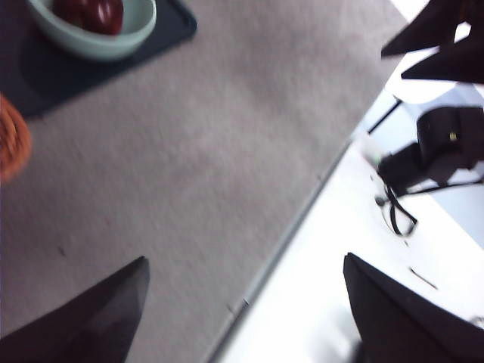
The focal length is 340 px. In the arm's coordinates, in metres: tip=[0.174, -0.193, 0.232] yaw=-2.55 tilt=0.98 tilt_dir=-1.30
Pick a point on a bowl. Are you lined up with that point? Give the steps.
Bowl: at (91, 45)
Going straight down, the gripper lands at: (140, 338)
Gap right in the picture ~ -0.095 m
Gap up in the picture ~ 0.236 m
Picture right, in the arm's axes = (cos(yaw), sin(yaw)) = (cos(-2.55), sin(-2.55)) = (-0.830, -0.558)
Picture up, in the arm's axes = (-sin(yaw), cos(yaw)) = (0.558, -0.830)
Move = gap right * picture right + gap up * picture up = -0.095 * (-0.830, -0.558) + 0.236 * (0.558, -0.830) = (0.211, -0.143) m
Goal = tip + move = (0.174, -0.193) + (0.211, -0.143) = (0.385, -0.336) m
Length of the move = sqrt(0.211**2 + (-0.143)**2) = 0.255 m
Lined up (within 0.02 m)? 0.255 >= 0.02, so no
